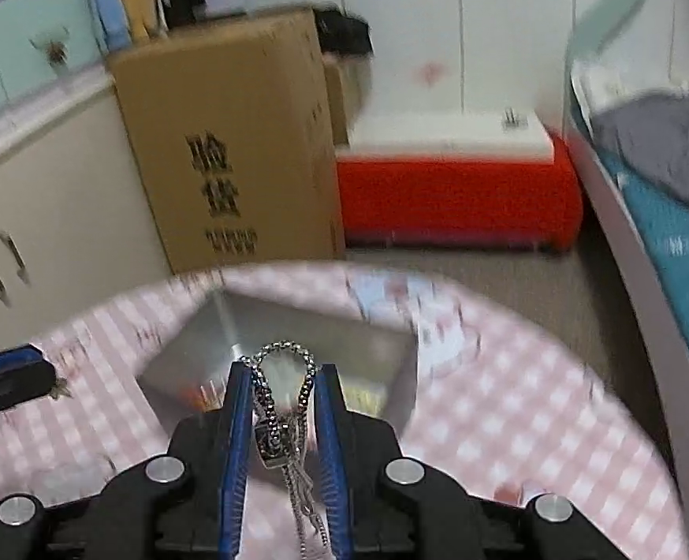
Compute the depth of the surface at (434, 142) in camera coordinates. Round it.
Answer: 56 inches
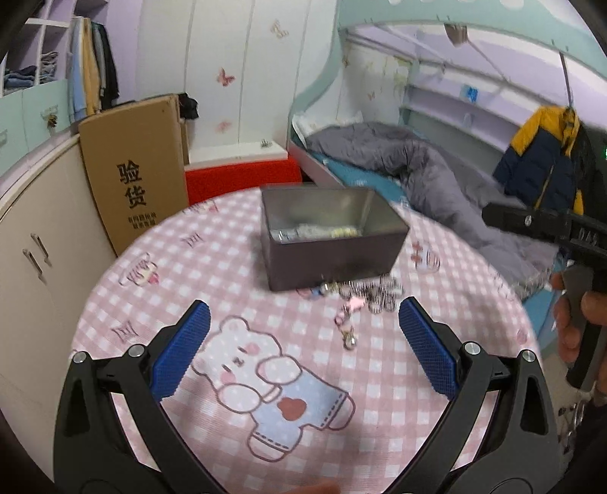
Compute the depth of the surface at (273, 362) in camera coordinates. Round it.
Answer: 7 inches
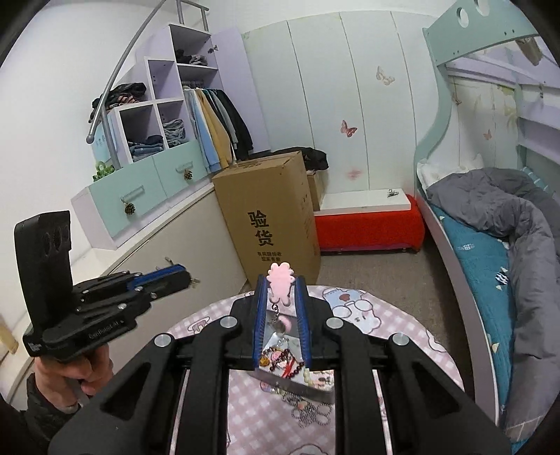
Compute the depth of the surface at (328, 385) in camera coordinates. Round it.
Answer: 9 inches
